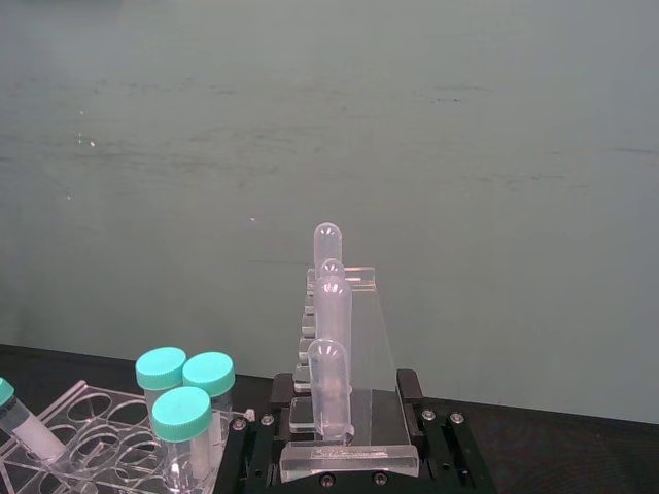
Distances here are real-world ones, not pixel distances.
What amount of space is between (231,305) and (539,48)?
0.718m

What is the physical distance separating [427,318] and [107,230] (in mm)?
687

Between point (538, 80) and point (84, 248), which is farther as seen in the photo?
point (84, 248)

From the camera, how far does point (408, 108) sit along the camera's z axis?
25.69 inches

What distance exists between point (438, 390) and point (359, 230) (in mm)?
410

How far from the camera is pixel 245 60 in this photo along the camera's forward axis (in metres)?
0.673

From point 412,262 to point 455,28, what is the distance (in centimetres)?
39.2

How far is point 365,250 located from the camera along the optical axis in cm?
76.8

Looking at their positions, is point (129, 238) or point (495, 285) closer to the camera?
point (495, 285)

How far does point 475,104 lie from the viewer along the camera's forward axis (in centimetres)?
62.9

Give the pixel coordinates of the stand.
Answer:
[344, 422]

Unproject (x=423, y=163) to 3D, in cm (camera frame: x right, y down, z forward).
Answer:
(16.1, -14.4, 68.2)

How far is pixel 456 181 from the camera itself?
68.4 cm

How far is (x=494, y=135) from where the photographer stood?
642 millimetres

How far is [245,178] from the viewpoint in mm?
754

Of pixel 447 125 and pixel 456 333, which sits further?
pixel 456 333

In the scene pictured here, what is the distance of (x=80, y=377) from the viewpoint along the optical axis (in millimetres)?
456

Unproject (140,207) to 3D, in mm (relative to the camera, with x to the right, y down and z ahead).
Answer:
(-378, -83, 815)
